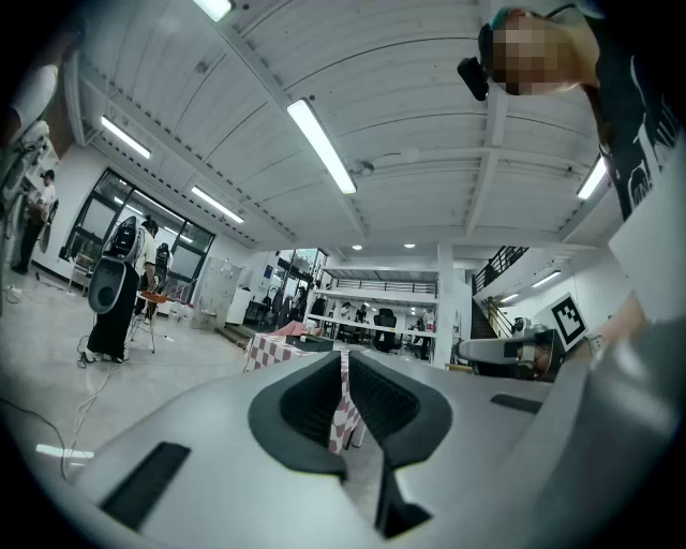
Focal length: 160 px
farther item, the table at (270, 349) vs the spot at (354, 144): The spot at (354, 144).
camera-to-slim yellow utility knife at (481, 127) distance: Can't see any slim yellow utility knife.
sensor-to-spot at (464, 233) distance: 2.42 meters.
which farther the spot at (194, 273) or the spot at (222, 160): The spot at (194, 273).
